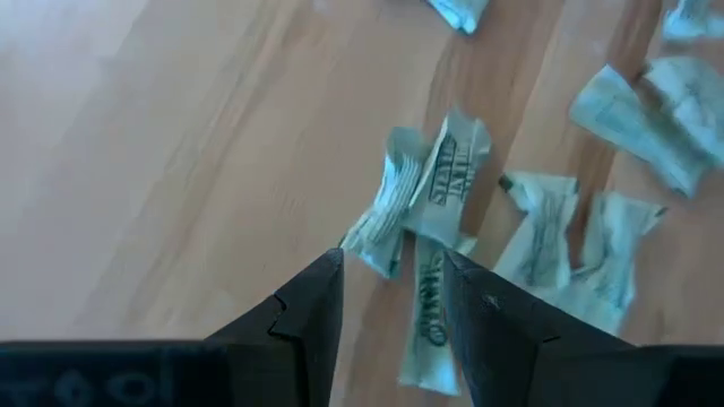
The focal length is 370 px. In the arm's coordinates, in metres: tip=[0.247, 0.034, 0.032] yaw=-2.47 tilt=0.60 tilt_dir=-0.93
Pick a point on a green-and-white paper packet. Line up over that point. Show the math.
Green-and-white paper packet: pixel (428, 328)
Where the gripper would land: (389, 278)
Gap right in the picture ≈ 0.014 m
Gap up in the picture ≈ -0.019 m
Picture right, in the arm's axes = (cos(yaw), sin(yaw)) = (cos(-2.47), sin(-2.47)) = (-0.783, -0.622)
Picture up, in the arm's axes = (-sin(yaw), cos(yaw)) = (0.622, -0.783)
Move = gap right * picture right + gap up * picture up = 0.014 * (-0.783, -0.622) + (-0.019) * (0.622, -0.783) = (-0.023, 0.006) m
Goal = tip + move = (0.247, 0.034) + (-0.023, 0.006) = (0.224, 0.040) m
Length of the move = sqrt((-0.023)^2 + 0.006^2) = 0.024 m
Lined up to begin with (within 0.02 m)? 0.024 >= 0.02, so no
